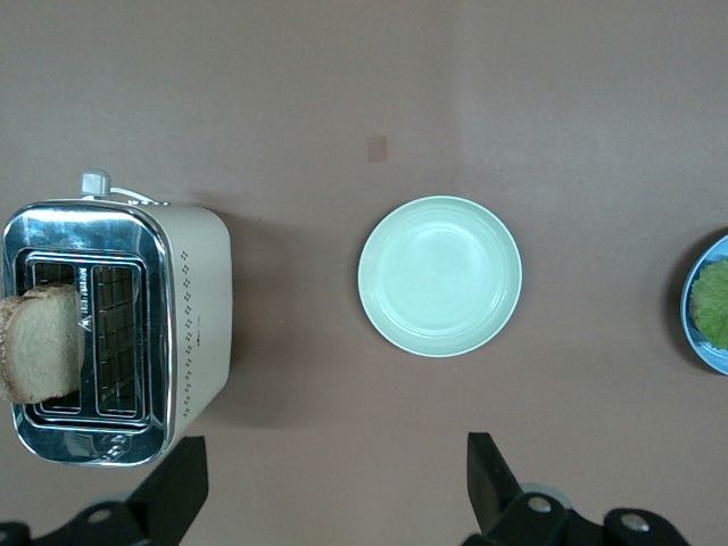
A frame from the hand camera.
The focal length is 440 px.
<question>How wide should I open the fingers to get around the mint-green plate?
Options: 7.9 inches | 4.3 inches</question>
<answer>7.9 inches</answer>
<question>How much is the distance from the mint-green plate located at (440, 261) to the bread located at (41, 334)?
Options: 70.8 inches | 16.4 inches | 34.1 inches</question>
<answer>16.4 inches</answer>
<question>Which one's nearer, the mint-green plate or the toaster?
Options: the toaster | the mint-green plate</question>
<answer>the toaster</answer>
